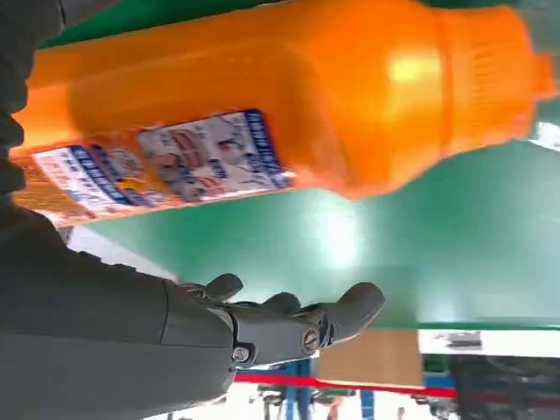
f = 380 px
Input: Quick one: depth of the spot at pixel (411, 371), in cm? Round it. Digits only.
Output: 75
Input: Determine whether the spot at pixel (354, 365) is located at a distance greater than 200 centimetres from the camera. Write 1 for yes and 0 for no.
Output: 0
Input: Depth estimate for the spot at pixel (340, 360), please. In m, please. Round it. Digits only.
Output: 0.80
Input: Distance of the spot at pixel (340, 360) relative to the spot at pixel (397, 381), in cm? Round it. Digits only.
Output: 12
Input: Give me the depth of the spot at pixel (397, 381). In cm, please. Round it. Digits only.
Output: 76
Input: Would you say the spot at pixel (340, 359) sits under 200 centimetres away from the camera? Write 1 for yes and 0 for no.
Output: 1
